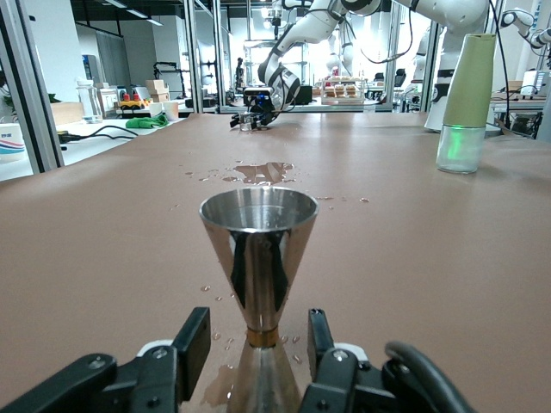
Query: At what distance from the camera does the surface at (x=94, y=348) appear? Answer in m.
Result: 0.220 metres
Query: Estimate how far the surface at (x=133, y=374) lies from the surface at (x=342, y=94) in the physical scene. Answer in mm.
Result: 2650 millimetres
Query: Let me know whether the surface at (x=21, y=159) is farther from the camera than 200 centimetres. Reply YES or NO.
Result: NO
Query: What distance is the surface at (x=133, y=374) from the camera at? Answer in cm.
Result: 11.0 centimetres
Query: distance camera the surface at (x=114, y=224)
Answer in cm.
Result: 41.5 centimetres
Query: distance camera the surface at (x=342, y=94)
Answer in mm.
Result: 2530 millimetres
